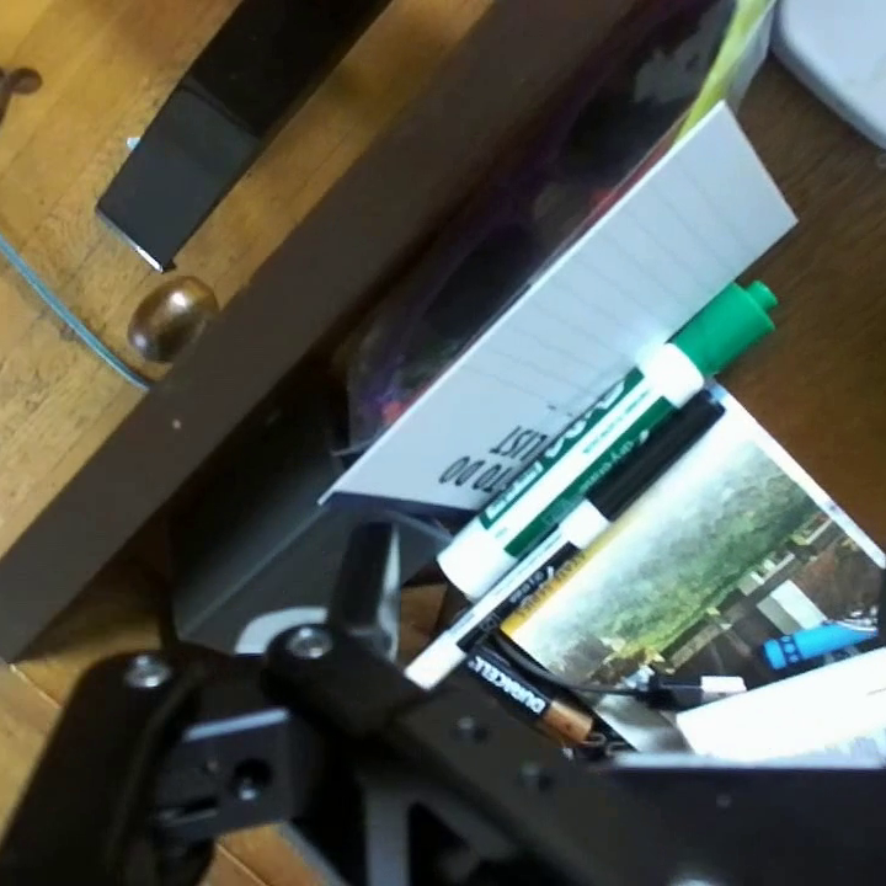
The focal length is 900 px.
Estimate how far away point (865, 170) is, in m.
0.242
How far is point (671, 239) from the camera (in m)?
0.211
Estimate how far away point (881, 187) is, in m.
0.243
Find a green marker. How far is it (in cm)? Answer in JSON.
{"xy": [731, 324], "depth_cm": 24.4}
